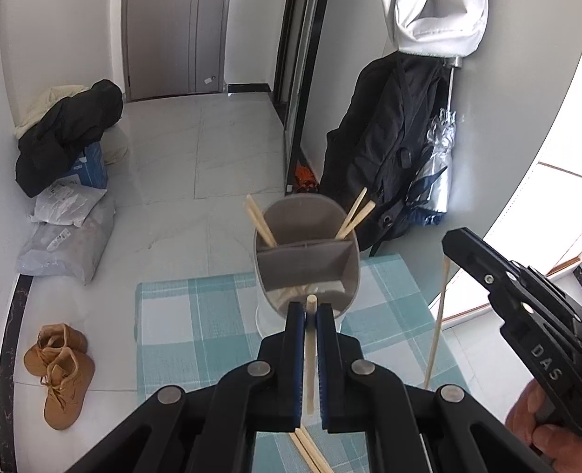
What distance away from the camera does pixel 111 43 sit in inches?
59.52

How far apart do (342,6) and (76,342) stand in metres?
1.390

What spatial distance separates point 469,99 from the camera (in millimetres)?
408

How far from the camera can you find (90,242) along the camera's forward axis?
83.3cm

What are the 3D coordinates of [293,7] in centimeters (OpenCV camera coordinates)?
(-1.3, -157.5, 150.8)

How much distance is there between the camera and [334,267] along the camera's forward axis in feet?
1.069

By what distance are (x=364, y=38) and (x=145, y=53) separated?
1937 mm

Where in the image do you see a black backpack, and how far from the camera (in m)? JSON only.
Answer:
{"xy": [383, 157], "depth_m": 0.485}

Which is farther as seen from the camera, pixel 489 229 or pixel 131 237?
pixel 131 237

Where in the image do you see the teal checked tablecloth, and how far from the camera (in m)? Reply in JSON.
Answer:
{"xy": [188, 325], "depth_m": 0.368}

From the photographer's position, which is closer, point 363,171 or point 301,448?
point 301,448

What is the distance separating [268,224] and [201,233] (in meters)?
0.828

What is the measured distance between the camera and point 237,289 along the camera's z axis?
42.0 cm

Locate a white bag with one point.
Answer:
[434, 3]

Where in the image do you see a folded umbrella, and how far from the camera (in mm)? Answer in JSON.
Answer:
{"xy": [437, 176], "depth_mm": 459}

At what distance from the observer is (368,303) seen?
426 mm

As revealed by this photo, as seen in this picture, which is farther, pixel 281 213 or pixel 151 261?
pixel 151 261

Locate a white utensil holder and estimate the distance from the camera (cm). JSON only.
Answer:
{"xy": [346, 292], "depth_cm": 30.3}

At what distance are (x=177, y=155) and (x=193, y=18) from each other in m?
1.259

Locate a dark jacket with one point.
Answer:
[67,134]

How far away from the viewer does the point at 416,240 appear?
24.68 inches

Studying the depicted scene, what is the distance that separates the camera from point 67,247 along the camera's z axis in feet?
2.524

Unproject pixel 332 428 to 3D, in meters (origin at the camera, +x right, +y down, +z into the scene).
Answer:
(0.010, 0.051, 0.063)
